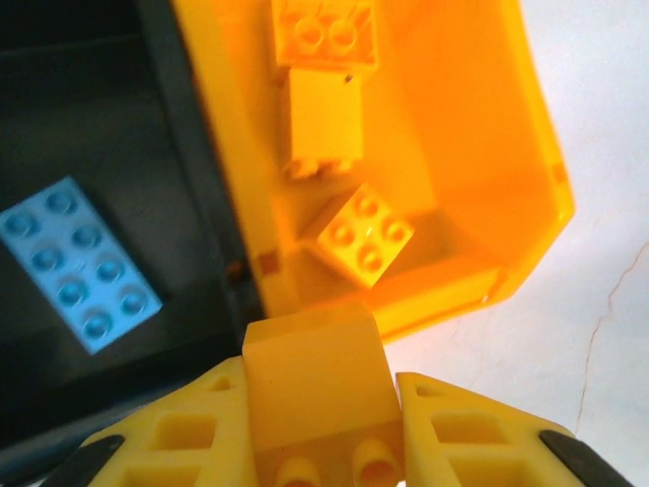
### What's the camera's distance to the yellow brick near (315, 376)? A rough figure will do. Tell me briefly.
Around 0.08 metres.

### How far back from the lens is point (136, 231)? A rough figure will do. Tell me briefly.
Around 0.18 metres.

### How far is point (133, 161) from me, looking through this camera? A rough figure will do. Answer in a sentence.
I'd estimate 0.18 metres.

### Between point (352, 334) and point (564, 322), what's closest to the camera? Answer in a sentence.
Point (352, 334) sits closer.

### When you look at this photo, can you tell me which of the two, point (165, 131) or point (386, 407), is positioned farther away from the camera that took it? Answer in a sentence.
Point (165, 131), it's more distant.

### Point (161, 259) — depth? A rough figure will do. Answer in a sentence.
The camera is 0.18 metres from point (161, 259).

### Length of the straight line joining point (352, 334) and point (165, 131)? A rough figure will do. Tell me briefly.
Around 0.14 metres.

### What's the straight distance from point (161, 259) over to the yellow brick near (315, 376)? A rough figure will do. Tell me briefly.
Straight line: 0.12 metres.

